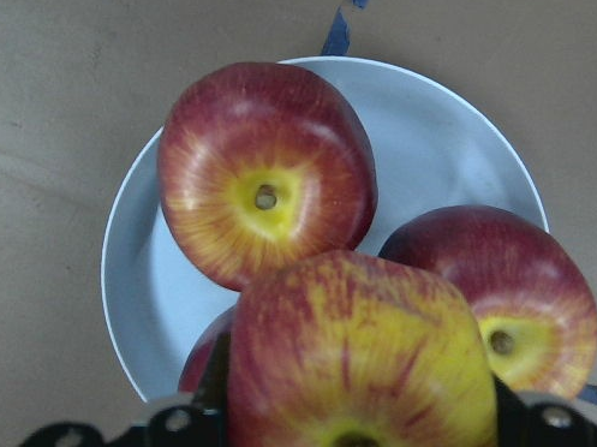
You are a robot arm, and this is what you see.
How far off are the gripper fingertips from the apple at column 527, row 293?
It's 2.6 in.
